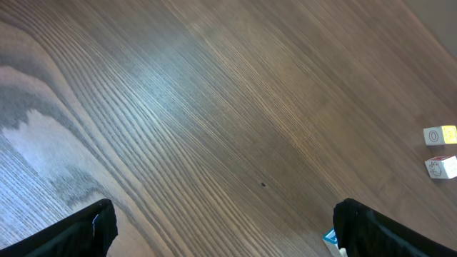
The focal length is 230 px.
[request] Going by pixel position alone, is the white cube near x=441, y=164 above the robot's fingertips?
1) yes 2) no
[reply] 1)
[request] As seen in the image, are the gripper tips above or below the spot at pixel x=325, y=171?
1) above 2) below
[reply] 2)
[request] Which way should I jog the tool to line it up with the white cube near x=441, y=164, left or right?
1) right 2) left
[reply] 1)
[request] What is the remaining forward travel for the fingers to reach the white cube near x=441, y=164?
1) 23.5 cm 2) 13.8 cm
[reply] 1)
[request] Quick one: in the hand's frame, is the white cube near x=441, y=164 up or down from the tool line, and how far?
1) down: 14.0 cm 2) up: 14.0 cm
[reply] 1)
